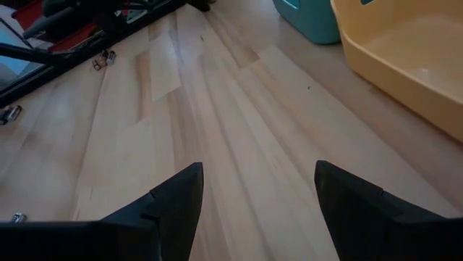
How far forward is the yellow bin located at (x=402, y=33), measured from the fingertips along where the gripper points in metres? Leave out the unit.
0.115
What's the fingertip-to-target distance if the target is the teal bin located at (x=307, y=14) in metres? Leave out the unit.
0.168
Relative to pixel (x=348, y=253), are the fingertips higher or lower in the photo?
higher
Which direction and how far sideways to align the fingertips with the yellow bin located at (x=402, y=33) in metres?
0.129 right
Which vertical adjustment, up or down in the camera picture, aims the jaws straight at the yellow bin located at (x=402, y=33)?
up
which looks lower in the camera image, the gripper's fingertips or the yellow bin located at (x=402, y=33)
the gripper's fingertips
